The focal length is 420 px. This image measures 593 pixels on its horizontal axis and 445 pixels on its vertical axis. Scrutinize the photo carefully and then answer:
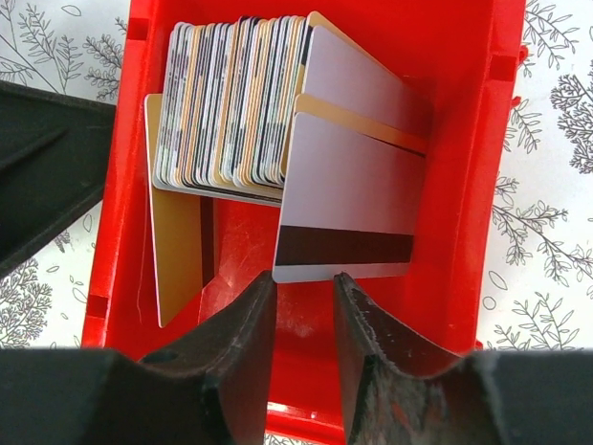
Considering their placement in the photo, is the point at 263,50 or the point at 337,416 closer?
the point at 263,50

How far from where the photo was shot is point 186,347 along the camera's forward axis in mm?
80

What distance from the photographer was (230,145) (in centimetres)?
12.7

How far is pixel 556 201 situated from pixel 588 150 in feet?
0.089

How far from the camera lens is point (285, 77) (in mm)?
121

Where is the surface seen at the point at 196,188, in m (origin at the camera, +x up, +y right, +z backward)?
(0.011, -0.033, -0.139)

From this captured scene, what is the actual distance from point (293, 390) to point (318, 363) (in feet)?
0.090

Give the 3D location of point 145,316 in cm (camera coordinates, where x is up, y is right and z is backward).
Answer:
(-3.6, -5.7, -15.8)

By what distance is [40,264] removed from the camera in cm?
22.0

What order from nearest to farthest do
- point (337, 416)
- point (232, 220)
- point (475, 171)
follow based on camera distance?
point (475, 171)
point (337, 416)
point (232, 220)

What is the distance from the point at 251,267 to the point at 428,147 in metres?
0.100

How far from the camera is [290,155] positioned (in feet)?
0.383

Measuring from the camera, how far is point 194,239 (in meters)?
0.169

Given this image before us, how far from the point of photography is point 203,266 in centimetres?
18.0

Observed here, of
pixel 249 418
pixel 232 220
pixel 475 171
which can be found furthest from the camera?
pixel 232 220

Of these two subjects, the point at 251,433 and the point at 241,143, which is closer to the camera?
the point at 251,433

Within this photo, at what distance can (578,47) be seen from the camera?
0.186 meters

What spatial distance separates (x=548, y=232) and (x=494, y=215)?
0.083ft

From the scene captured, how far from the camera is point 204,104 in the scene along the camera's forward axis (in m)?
0.133

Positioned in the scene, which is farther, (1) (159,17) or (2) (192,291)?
(2) (192,291)

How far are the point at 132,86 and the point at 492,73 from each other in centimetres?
11.3

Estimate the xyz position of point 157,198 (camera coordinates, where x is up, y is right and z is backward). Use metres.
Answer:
(0.008, -0.048, -0.143)

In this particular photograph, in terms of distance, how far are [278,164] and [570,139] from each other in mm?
148
